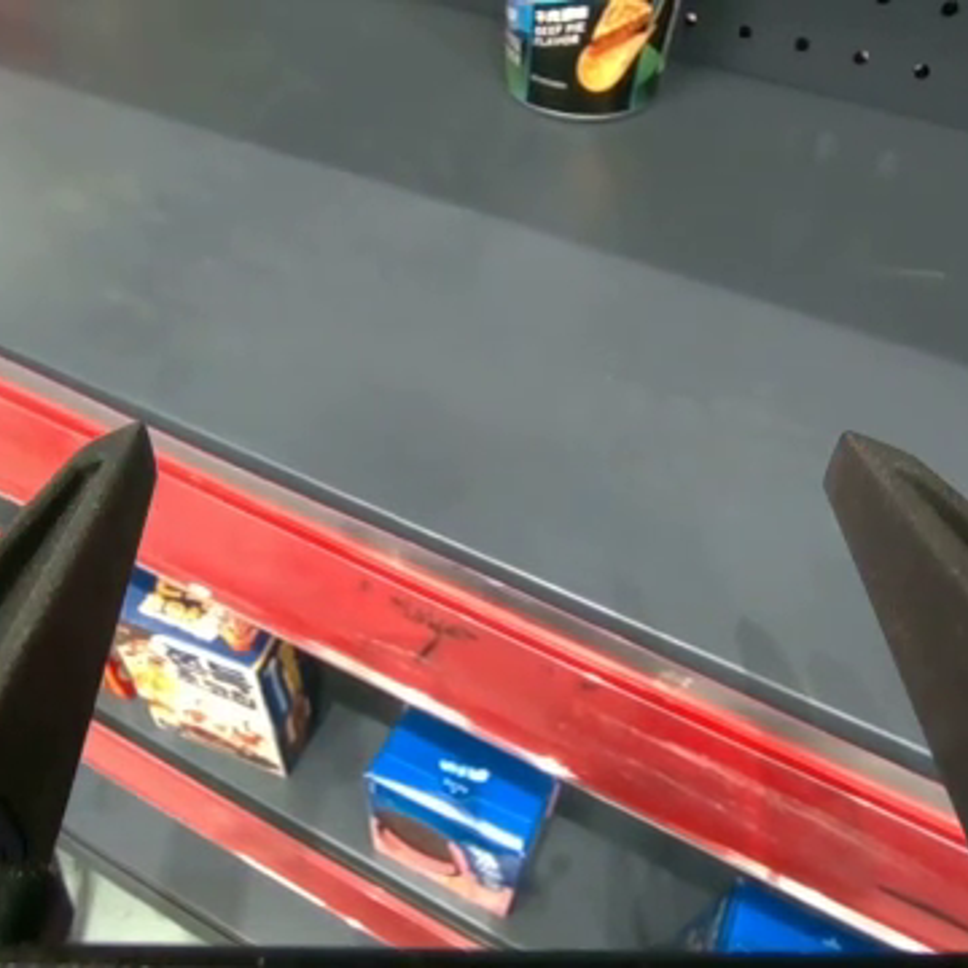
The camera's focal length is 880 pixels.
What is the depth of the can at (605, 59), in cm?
39.3
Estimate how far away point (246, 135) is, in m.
0.387
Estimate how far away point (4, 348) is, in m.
0.306
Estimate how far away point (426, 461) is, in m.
0.280
